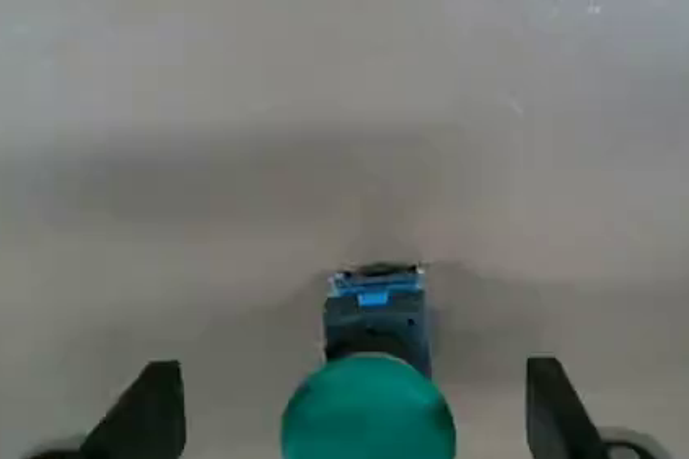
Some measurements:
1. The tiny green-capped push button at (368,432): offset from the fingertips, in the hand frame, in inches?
right: 0.1in, down: 0.1in, back: 0.9in
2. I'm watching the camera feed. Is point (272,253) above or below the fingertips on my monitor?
above
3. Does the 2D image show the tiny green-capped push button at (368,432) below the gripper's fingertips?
yes
